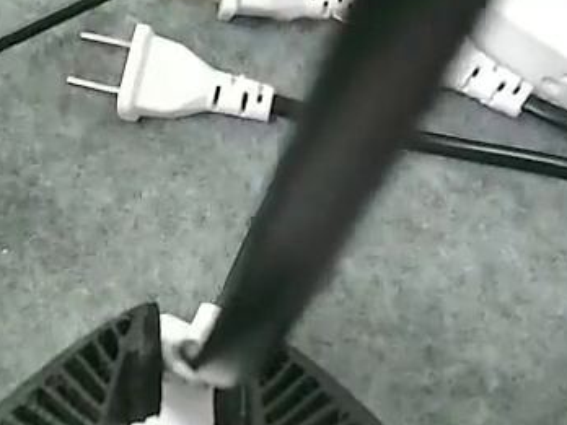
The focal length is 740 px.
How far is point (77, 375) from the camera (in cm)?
11.1
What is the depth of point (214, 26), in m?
0.194
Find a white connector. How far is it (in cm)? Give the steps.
Location: (165, 85)
Opposite edges: (155, 116), (188, 49)
Apparent size = √((188 − 155)² + (116 − 49)²) = 75 px
Actual size ≈ 1.8 cm
Distance = focal length × actual size / apparent size = 740 × 1.8 / 75 = 17.8 cm
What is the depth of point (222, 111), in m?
0.183
